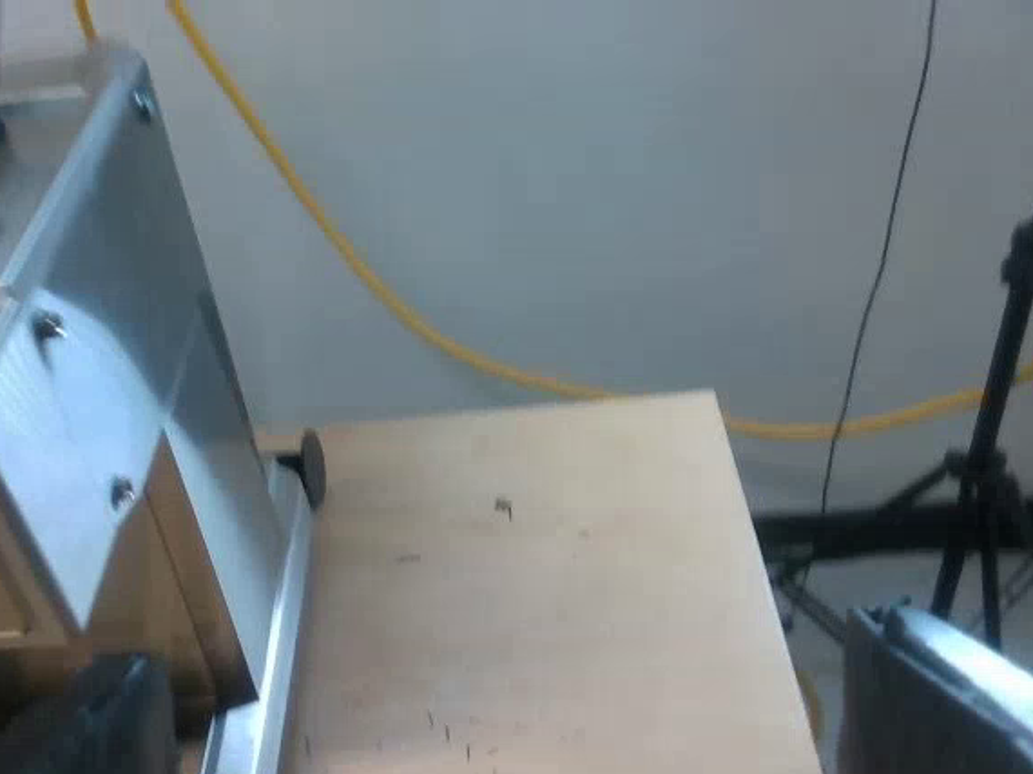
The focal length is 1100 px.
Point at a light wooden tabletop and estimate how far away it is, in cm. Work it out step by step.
Location: (524, 635)
Opposite edges: (305, 631), (780, 631)
Size in pixels = 780 − 305 = 475 px
True size ≈ 27.7 cm
Depth = focal length × true size ÷ size in pixels = 1100 × 27.7 ÷ 475 = 64.1 cm
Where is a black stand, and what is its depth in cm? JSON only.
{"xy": [995, 454], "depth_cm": 116.5}
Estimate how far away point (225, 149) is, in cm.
110.7
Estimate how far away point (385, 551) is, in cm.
70.6
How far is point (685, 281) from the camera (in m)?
1.242
